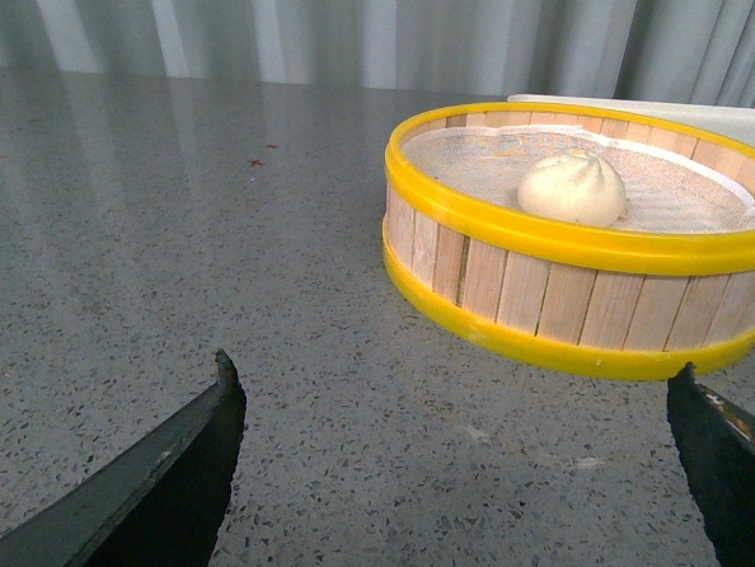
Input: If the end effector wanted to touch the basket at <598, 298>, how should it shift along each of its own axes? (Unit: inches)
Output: 2.6 in right, then 1.3 in down, then 3.6 in forward.
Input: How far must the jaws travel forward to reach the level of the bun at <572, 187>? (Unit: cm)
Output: About 17.6 cm.
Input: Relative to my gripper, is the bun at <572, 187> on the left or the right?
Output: Right.
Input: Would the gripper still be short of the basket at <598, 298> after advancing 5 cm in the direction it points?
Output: Yes.
